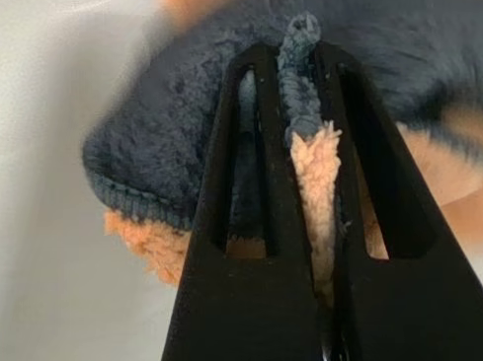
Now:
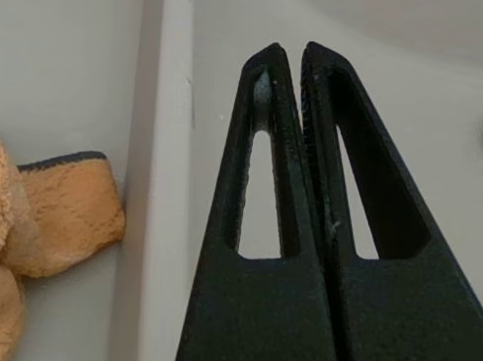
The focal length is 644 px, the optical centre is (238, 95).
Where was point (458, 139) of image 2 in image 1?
out of view
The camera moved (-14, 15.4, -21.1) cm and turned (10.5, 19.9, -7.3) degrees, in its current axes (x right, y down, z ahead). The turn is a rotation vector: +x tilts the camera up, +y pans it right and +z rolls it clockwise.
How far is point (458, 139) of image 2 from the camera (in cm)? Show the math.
Same point in image 1: out of view, so can't triangulate
Depth ≈ 44.3 cm
